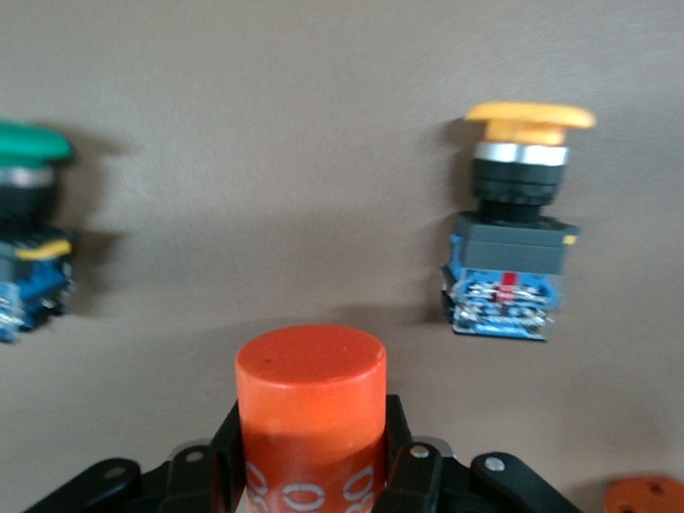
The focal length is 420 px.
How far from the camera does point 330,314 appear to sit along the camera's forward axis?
173 mm

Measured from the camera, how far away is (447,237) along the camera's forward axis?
0.538 feet

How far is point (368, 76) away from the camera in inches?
5.98

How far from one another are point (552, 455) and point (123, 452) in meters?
0.196

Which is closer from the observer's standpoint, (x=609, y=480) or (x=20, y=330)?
(x=20, y=330)

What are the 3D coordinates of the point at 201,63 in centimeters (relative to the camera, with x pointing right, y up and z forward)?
(-5.4, 7.4, 15.4)

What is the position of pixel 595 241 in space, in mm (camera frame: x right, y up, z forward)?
(98, 8, 161)

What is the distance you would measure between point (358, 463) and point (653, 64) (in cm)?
16.8

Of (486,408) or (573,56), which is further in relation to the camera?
(486,408)

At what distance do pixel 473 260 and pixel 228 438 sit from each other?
0.319ft

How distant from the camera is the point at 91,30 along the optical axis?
0.154m

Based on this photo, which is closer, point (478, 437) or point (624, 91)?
point (624, 91)

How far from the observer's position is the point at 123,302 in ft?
0.584

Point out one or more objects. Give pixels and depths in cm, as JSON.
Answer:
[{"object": "orange cylinder", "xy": [309, 402], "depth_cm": 11.5}, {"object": "buttons", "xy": [512, 229], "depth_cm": 13.6}]

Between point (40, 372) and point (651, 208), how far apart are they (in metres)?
0.268

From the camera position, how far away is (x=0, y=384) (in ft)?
0.624

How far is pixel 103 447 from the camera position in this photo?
194mm

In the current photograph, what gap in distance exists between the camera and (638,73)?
14.6cm
